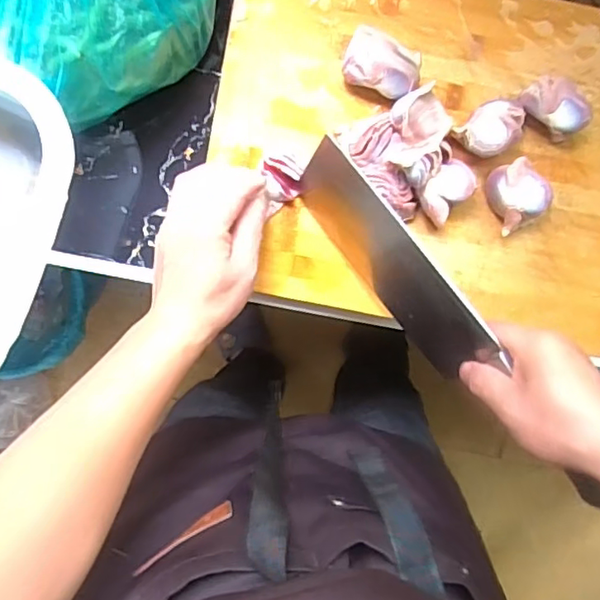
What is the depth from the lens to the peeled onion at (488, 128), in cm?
46.0
